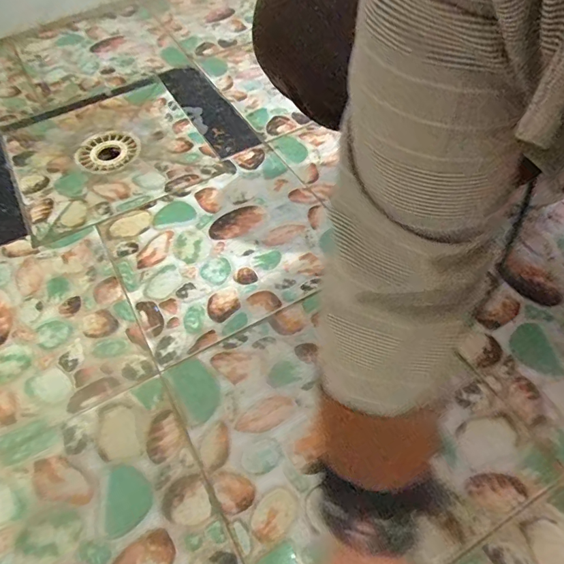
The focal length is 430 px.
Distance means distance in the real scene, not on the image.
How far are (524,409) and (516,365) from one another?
5.0 centimetres

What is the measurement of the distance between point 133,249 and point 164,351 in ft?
0.57

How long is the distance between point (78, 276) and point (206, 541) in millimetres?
364

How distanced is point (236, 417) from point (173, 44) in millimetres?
791

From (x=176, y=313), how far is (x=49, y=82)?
0.61 meters

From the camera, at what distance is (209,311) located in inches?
20.98

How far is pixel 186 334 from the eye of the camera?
0.52 m

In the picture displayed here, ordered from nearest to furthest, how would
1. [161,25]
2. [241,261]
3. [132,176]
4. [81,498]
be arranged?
[81,498] < [241,261] < [132,176] < [161,25]

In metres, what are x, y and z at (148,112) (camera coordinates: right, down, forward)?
(-0.244, -0.310, 0.791)

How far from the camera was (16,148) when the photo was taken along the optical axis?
2.372 feet

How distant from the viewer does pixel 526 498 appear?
0.40 meters

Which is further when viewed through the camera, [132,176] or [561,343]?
[132,176]

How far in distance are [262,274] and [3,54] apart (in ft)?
2.48

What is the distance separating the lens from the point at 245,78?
0.83 m

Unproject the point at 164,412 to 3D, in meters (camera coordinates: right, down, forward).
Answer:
(-0.126, 0.140, 0.465)

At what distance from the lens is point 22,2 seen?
32.92 inches

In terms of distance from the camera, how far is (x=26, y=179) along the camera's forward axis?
68.1 cm

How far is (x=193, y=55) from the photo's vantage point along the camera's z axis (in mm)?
877

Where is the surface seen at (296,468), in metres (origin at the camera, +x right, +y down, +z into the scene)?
(0.014, 0.182, 0.423)

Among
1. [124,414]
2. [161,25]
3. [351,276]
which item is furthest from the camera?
[161,25]

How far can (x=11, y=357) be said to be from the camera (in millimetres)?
503

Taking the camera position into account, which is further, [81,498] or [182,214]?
[182,214]
